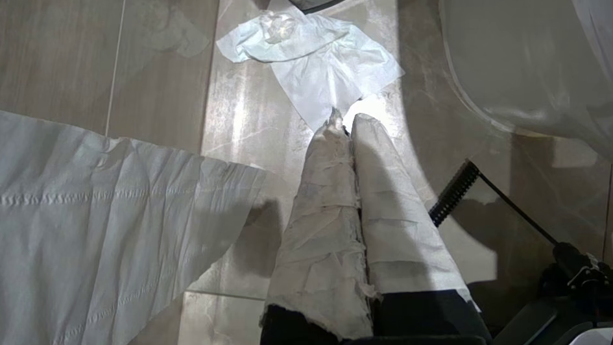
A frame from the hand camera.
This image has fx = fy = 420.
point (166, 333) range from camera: 58.6 centimetres
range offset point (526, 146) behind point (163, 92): 17.5 centimetres
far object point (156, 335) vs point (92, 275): point (156, 335)
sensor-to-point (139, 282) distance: 22.1 centimetres
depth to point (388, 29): 63.4 centimetres
